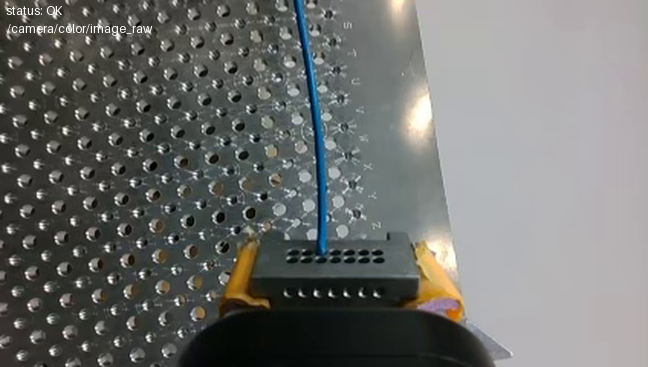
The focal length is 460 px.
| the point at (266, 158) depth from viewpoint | 12.1 inches |
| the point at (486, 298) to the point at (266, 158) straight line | 7.1 inches |
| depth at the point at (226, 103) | 12.2 inches |
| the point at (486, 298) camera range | 12.7 inches |
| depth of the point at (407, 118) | 12.4 inches |
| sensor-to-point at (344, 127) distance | 12.3 inches |
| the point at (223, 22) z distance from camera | 12.4 inches |
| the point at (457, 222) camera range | 12.9 inches |
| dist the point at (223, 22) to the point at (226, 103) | 2.2 inches |
